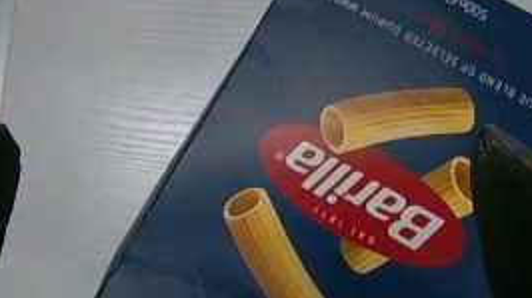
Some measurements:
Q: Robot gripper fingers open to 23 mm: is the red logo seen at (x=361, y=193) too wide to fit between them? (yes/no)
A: yes
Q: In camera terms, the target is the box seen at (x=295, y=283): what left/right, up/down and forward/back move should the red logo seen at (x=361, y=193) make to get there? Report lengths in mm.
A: left: 25 mm, then down: 34 mm, then back: 3 mm
